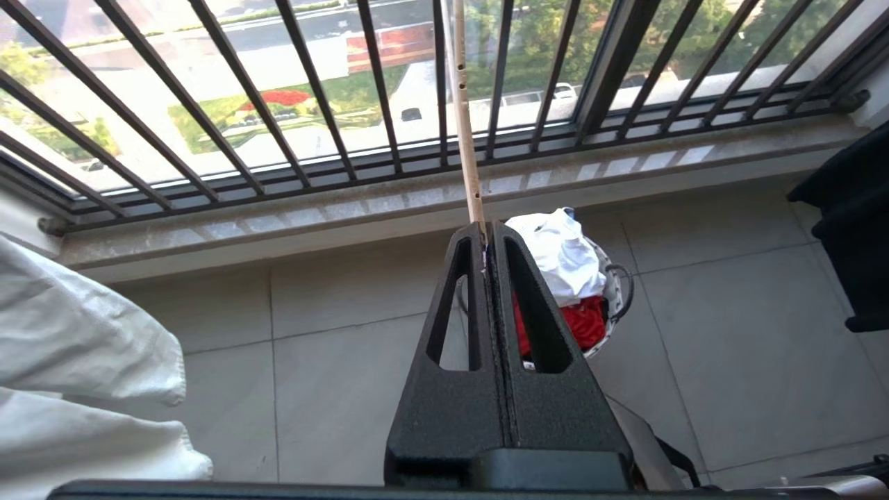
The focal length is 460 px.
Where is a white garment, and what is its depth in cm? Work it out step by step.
Pixel: (560, 248)
Opposite edges: (536, 214), (589, 296)
Size in pixels = √((589 − 536)² + (296 − 214)²) = 98 px
True size ≈ 23.9 cm
Distance from the camera = focal length × true size / size in pixels = 460 × 23.9 / 98 = 112.2 cm
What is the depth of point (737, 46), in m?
1.046
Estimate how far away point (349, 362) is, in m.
1.393
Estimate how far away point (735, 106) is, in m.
1.276
